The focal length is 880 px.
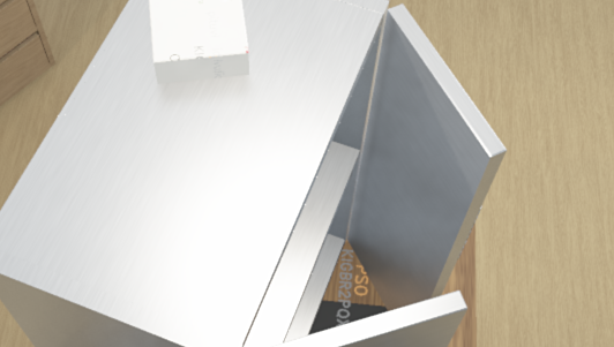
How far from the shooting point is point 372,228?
3.249 feet

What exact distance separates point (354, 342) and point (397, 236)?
347 millimetres

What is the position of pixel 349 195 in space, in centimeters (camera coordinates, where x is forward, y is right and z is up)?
(99.2, 4.7, -2.5)

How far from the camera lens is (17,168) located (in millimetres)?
2121

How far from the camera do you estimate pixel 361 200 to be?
98.4 cm

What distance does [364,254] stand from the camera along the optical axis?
3.474 feet

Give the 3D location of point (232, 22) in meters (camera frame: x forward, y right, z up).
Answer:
(0.672, -0.057, 0.115)

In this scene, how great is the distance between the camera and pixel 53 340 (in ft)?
2.32

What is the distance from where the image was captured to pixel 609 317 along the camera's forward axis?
1990 millimetres

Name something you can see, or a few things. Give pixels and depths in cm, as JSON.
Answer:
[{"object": "box", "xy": [197, 27], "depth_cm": 66.9}]

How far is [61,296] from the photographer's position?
1.930ft

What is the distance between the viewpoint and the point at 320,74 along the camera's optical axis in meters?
0.69
